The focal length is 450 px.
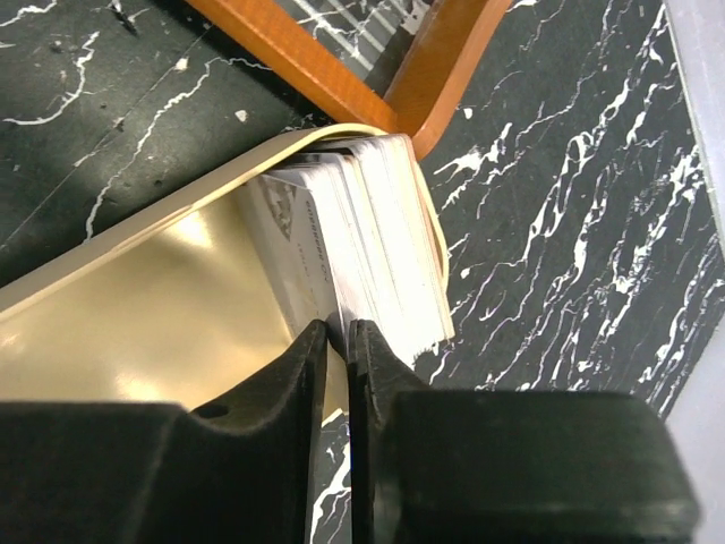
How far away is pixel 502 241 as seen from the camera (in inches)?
11.04

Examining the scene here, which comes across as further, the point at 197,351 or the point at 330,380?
the point at 197,351

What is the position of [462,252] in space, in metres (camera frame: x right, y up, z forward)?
(0.058, 0.014, 0.262)

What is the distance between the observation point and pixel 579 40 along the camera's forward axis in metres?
0.279

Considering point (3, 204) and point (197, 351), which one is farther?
point (197, 351)

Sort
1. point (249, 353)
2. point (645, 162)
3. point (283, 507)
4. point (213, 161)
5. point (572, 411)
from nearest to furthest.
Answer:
point (572, 411)
point (283, 507)
point (213, 161)
point (249, 353)
point (645, 162)

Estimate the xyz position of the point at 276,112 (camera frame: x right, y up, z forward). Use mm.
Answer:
(-35, 67, 182)

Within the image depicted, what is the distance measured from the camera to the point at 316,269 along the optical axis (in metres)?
0.144

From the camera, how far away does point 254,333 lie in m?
0.194

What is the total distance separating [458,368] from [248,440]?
25.3 centimetres

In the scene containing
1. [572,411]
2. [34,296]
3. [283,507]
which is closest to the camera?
[572,411]

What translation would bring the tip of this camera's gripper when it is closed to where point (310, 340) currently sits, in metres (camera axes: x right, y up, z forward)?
(-0.006, 0.000, -0.030)

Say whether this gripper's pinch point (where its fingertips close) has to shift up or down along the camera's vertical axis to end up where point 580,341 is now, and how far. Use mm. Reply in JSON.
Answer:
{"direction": "down", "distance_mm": 37}

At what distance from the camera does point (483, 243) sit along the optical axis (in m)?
0.270

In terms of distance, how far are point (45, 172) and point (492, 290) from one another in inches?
9.36

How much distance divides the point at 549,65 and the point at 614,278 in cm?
19.2

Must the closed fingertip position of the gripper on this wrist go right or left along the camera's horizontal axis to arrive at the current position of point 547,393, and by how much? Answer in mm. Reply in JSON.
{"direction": "right", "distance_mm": 23}

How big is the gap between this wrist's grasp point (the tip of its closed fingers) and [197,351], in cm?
7.0

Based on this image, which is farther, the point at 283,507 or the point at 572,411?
the point at 283,507

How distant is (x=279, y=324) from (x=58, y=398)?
3.41 inches

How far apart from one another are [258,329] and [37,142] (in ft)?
0.340

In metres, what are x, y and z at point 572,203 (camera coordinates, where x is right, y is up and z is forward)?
(0.148, 0.052, 0.314)

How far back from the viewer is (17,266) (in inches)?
5.74

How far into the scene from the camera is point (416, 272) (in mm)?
154

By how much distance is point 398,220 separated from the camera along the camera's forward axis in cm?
14.7

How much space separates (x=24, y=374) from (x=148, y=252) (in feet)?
0.189

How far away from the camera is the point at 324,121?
0.637 ft
